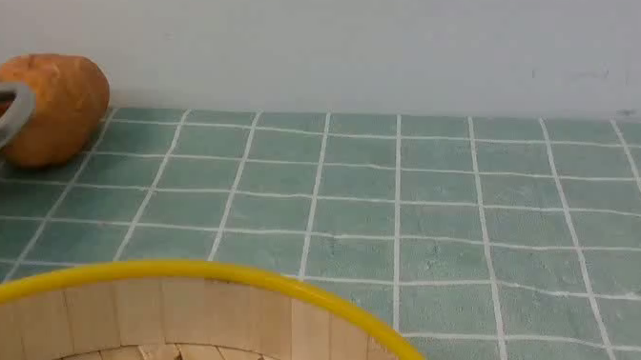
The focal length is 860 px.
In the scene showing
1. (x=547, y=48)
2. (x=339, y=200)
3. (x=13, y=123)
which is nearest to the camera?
(x=13, y=123)

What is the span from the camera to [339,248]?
0.45 m

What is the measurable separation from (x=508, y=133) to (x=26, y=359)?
340 mm

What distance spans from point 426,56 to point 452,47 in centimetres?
1.7

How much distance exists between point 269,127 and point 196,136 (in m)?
0.05

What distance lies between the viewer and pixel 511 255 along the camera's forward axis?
1.443 ft

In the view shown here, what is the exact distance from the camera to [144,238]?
455 mm

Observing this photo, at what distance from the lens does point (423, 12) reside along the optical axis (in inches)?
21.53

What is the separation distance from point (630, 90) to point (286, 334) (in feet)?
1.11

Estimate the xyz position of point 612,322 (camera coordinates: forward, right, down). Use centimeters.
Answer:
(39.4, 13.4, 6.6)

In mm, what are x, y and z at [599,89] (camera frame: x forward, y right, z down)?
(569, 183, -59)

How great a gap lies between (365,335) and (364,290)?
0.11 meters

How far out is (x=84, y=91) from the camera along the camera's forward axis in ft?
1.67

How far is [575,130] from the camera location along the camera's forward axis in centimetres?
55.8

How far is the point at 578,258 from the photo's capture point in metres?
0.44

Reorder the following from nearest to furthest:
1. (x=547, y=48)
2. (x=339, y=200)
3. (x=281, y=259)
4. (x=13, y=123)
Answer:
(x=13, y=123), (x=281, y=259), (x=339, y=200), (x=547, y=48)

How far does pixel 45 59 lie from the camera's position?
510mm

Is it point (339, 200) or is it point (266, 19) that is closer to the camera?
point (339, 200)

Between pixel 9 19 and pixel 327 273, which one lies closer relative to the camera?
pixel 327 273

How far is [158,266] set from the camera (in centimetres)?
33.4

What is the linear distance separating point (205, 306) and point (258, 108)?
273 millimetres

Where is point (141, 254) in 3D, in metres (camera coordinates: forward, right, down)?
(0.442, -0.091, 0.038)

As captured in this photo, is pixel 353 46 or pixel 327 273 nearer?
pixel 327 273
